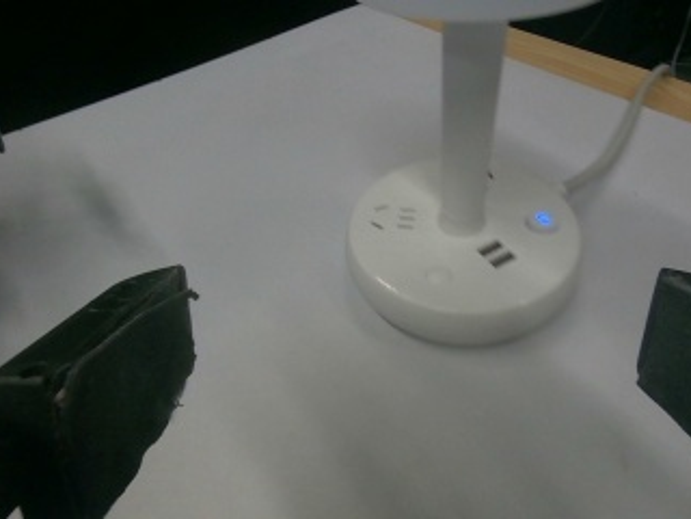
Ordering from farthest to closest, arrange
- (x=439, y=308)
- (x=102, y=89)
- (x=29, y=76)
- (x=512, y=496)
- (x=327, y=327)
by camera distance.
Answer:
(x=102, y=89)
(x=29, y=76)
(x=327, y=327)
(x=439, y=308)
(x=512, y=496)

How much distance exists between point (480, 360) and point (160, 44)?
0.49m

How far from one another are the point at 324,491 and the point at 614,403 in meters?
0.13

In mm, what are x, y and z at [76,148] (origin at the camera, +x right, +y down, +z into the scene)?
(-217, -90, 388)

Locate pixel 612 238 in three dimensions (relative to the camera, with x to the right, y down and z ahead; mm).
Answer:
(150, -11, 256)

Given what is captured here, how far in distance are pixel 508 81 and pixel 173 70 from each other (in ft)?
1.19

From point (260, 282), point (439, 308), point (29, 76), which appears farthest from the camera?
point (29, 76)

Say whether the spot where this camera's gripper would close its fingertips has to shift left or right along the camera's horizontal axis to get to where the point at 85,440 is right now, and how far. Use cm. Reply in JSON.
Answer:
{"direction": "left", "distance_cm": 4.5}

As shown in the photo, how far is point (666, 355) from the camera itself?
0.08 m

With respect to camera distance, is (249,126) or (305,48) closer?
(249,126)

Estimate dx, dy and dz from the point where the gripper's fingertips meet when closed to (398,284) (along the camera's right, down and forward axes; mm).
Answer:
(10, 5, 102)

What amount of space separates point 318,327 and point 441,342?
0.06 meters

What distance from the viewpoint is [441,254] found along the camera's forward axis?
8.76 inches

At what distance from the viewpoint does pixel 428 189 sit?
0.842 ft

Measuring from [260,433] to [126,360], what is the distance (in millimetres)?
153

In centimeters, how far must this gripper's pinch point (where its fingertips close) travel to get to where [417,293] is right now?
9.9

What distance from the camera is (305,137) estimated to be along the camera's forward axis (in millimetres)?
362

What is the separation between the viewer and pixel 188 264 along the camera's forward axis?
281 mm

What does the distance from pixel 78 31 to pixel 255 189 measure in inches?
12.09

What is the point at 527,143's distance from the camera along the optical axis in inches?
12.86

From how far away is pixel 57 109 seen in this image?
1.587ft

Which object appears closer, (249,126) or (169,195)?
(169,195)

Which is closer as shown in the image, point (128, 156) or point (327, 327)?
point (327, 327)

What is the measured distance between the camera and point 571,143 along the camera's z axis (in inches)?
12.64

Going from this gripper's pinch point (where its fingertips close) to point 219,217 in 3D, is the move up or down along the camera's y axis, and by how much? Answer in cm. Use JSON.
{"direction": "up", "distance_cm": 3.4}

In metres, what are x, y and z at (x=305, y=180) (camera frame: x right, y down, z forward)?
(-0.027, -0.054, 0.325)

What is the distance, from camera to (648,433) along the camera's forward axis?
0.18 metres
